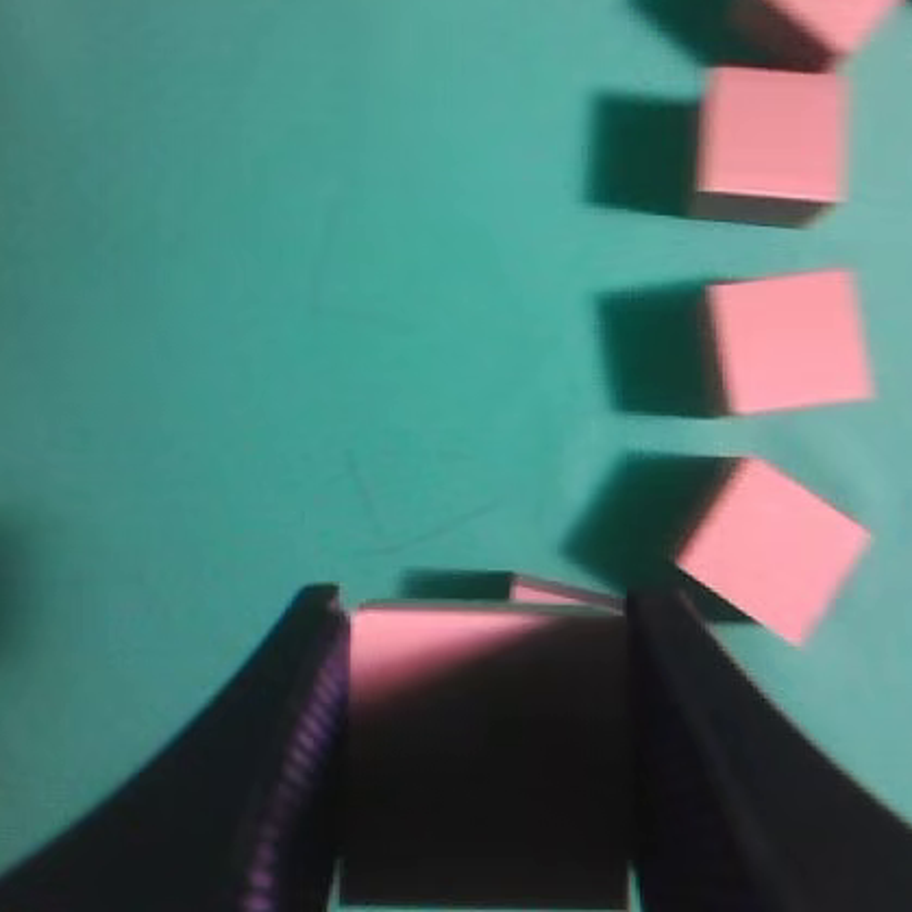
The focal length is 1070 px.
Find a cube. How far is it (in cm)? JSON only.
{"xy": [775, 551], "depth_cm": 23.8}
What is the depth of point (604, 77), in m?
0.283
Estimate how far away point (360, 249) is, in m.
0.280
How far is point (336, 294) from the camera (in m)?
0.279
